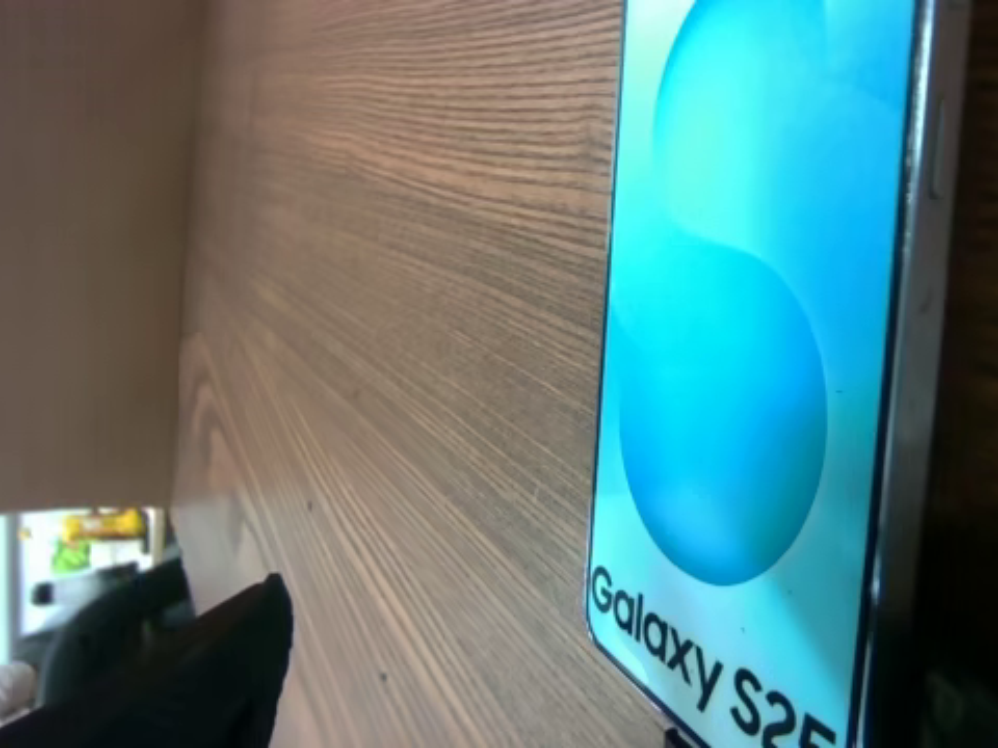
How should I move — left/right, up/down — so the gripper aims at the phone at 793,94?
Right by 2.6 centimeters / up by 6.8 centimeters
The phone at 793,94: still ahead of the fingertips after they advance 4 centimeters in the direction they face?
Nope
